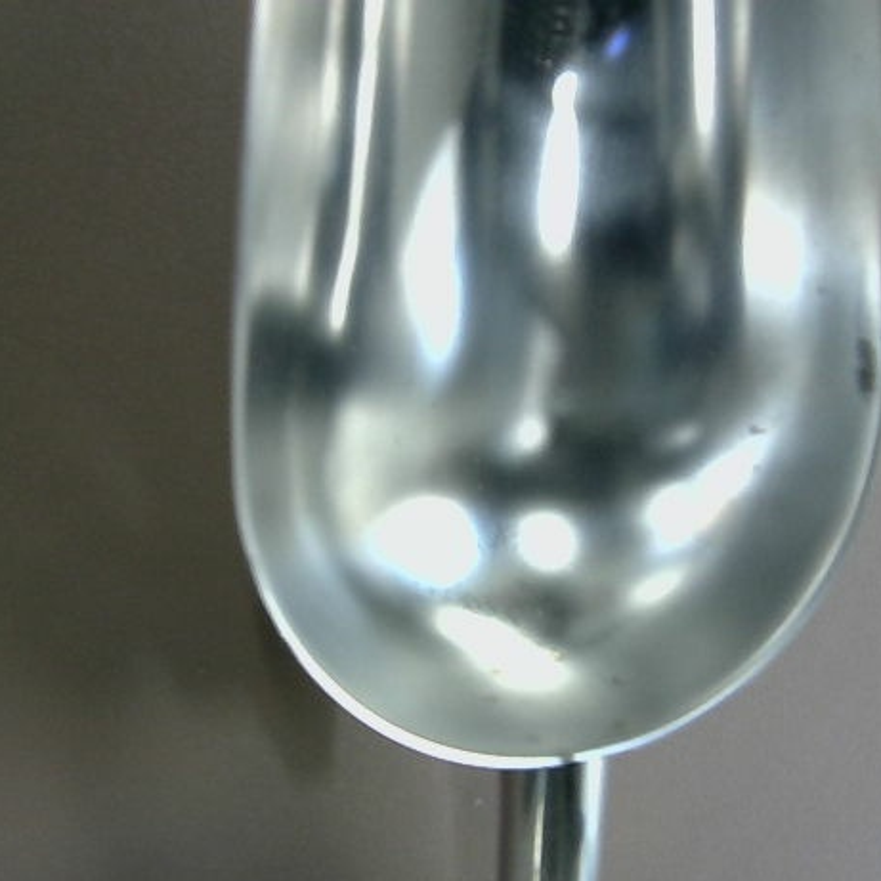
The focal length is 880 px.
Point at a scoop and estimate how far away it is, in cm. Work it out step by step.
Pixel: (558, 310)
Opposite edges: (236, 458), (872, 458)
Size in pixels = 872 - 236 = 636 px
Actual size ≈ 11.2 cm
Depth = focal length · actual size / size in pixels = 880 · 11.2 / 636 = 15.5 cm
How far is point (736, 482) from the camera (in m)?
0.146
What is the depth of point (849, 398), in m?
0.155
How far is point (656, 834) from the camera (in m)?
0.198
